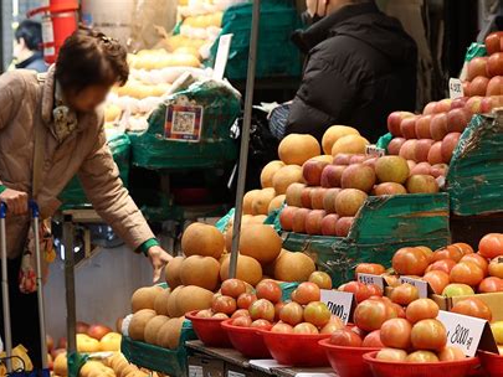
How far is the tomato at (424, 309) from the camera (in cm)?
598.5
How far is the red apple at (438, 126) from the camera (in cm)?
852.4
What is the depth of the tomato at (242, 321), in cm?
711.6
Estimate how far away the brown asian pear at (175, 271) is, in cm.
869.8
